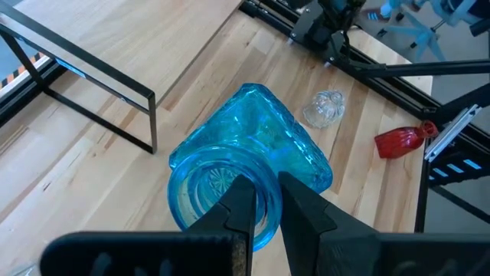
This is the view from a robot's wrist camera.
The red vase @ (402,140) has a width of 0.051 m.
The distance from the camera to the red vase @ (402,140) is 0.509 m.
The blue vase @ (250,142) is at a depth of 0.113 m.
